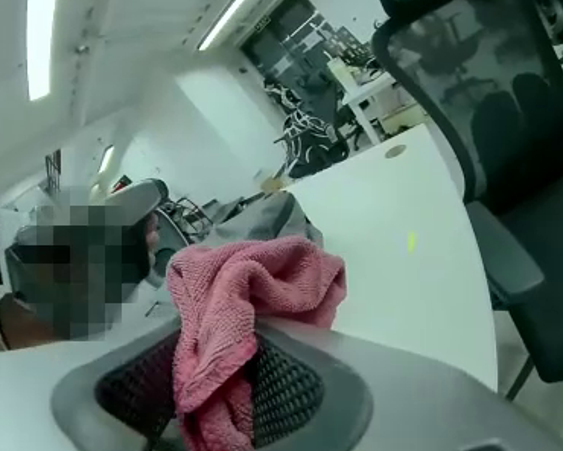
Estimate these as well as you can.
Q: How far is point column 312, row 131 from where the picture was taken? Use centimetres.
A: 188.2 cm.
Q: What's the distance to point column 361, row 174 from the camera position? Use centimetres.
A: 59.5 cm.
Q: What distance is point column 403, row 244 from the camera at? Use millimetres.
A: 345 mm.
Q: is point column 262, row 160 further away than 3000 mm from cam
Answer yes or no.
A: Yes.
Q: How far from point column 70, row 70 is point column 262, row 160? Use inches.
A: 124.0 in.
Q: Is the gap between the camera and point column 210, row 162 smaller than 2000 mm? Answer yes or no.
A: No.
